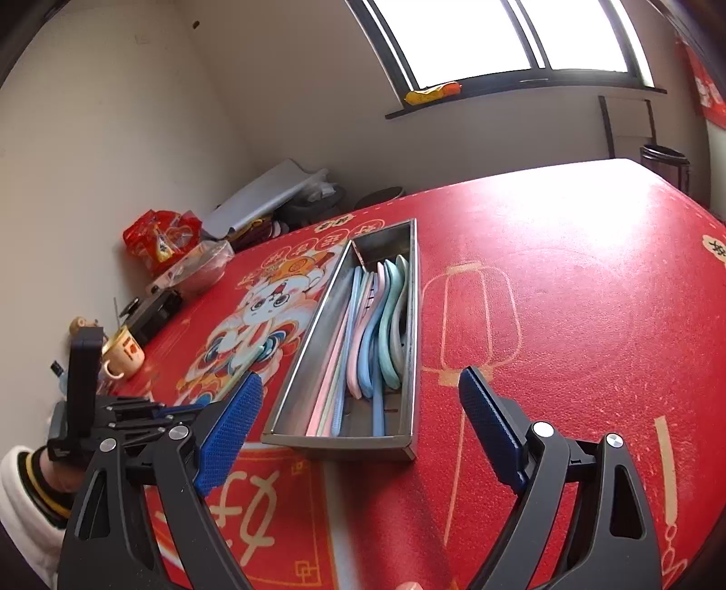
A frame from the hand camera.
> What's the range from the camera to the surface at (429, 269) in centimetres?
30.9 cm
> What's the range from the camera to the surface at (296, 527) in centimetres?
13.4 cm
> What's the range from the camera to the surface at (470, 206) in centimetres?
40.4 cm
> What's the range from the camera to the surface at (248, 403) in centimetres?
10.2 cm
